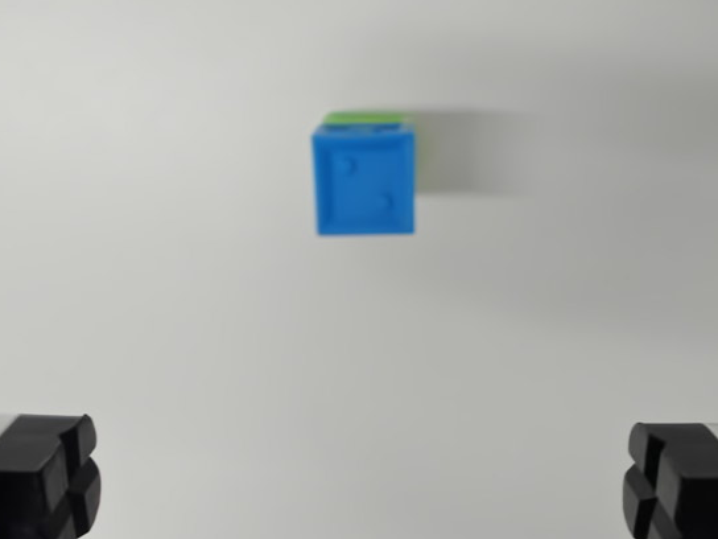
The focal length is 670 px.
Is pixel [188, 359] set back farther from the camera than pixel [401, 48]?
yes
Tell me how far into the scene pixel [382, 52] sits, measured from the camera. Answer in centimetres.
Close to 43.0 centimetres.
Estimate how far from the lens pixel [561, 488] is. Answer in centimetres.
The camera is 52.1 centimetres from pixel [561, 488].
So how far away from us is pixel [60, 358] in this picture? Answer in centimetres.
49.8 centimetres, roughly.
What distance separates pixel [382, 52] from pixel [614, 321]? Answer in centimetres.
Best guess: 25.1 centimetres.
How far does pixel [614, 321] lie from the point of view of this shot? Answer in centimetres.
Depth: 48.0 centimetres.
